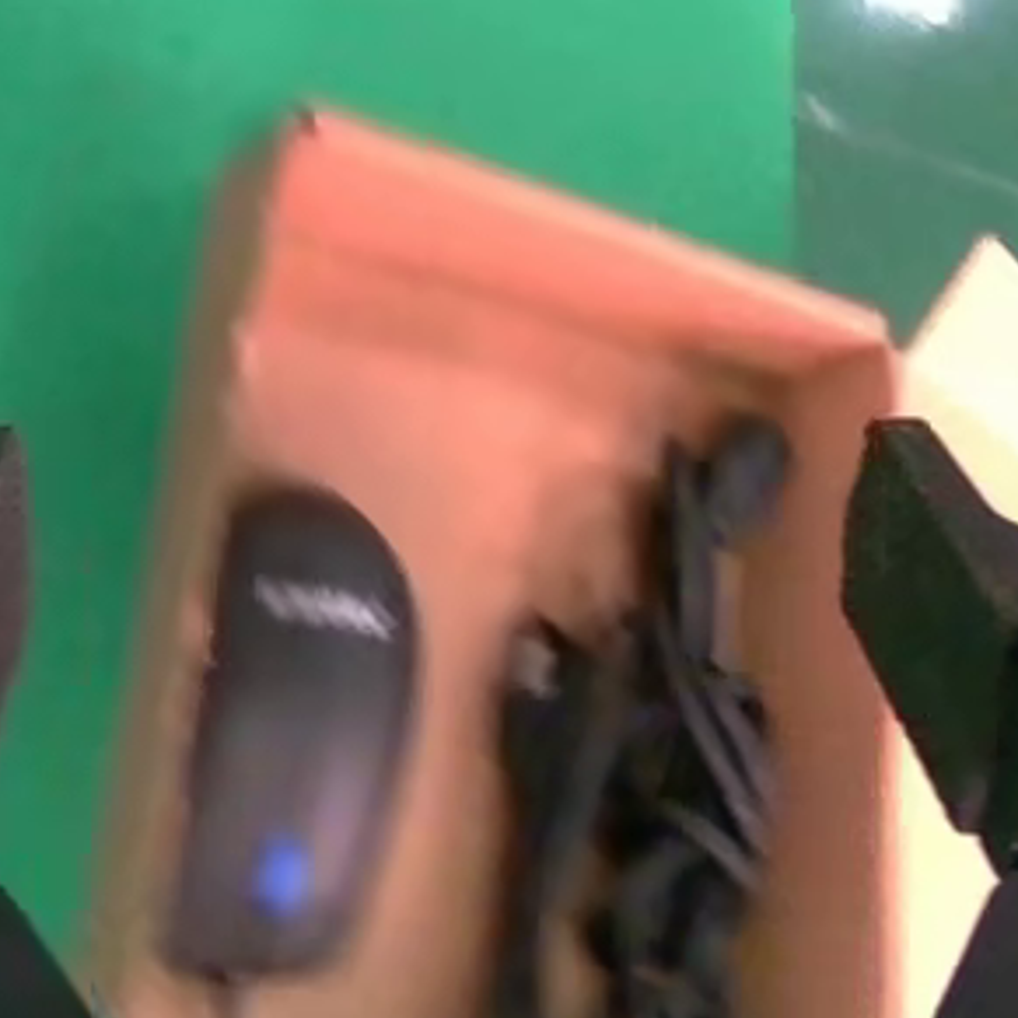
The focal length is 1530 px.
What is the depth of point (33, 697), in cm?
32.5
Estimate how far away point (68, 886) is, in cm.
32.0
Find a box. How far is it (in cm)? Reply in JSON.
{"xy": [400, 320], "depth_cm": 38.6}
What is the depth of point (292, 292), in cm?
37.2
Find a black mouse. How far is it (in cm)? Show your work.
Location: (285, 718)
Opposite edges: (263, 976), (342, 500)
Span in pixels = √((342 - 263)² + (976 - 500)²) = 483 px
Real span ≈ 10.2 cm
Distance = focal length × real span / span in pixels = 1530 × 10.2 / 483 = 32.3 cm
